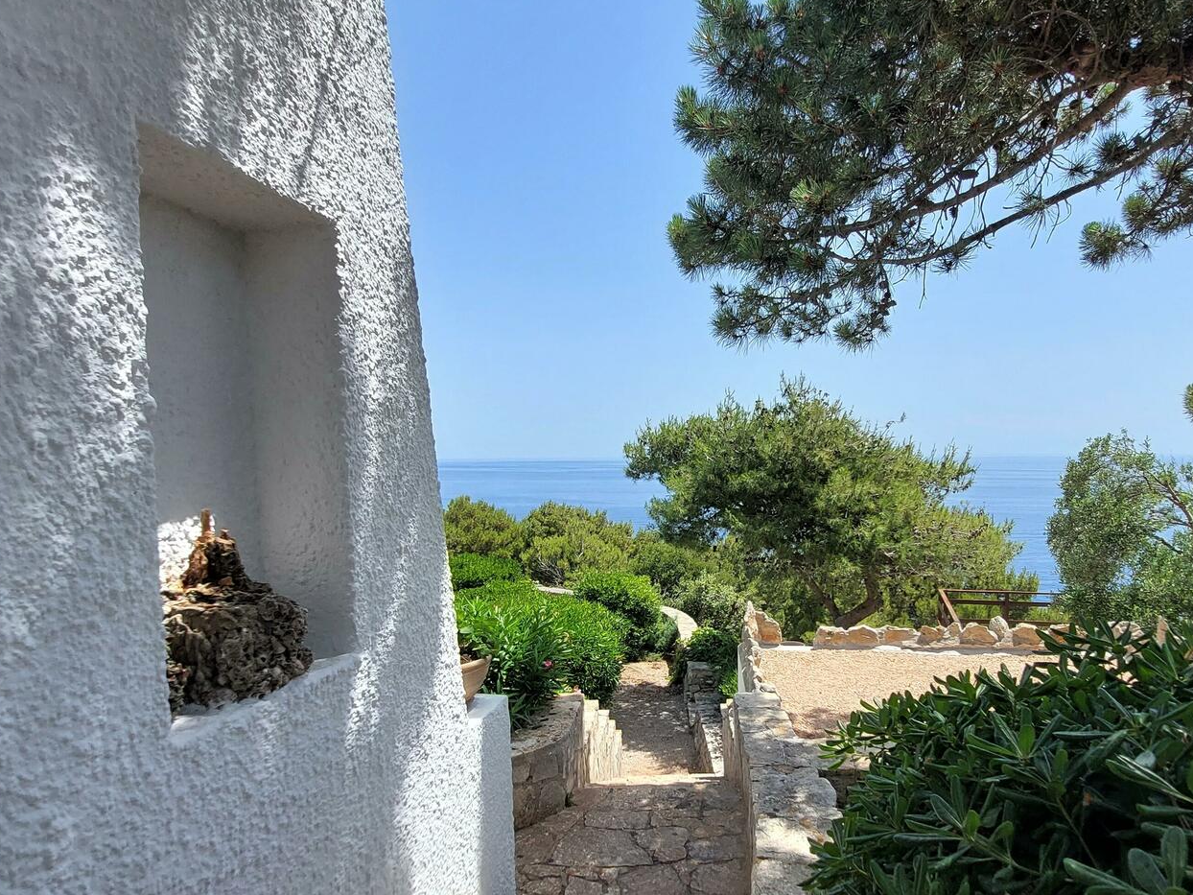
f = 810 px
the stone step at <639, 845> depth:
3.93 m
